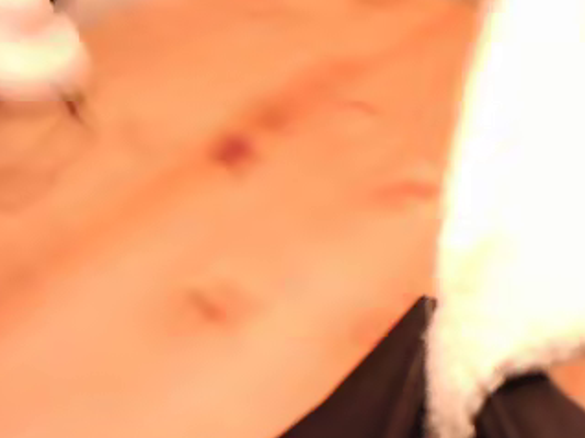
distance camera to the spot at <241, 0>:
0.767 meters
deeper of the spot at <381, 170> and the spot at <162, 402>:
The spot at <381, 170>
the spot at <225, 334> or the spot at <247, 105> farther away:
The spot at <247, 105>
range to the spot at <59, 57>:
0.649 meters
